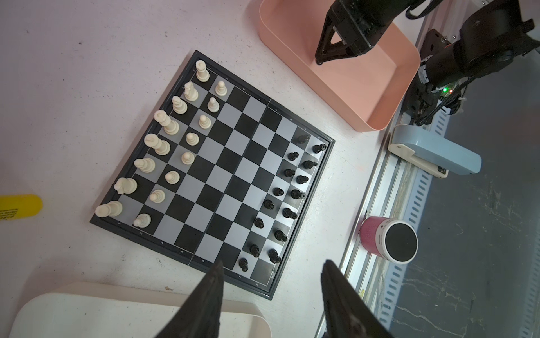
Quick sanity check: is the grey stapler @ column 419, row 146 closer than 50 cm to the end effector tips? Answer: Yes
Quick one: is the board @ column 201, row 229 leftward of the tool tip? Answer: Yes
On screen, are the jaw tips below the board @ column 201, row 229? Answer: Yes
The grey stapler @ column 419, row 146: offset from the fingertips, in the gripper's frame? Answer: 252 mm to the right, 26 mm down, 233 mm forward
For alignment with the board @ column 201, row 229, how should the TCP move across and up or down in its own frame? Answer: 91 mm to the left, 96 mm down
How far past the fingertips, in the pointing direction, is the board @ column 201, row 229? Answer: About 131 mm
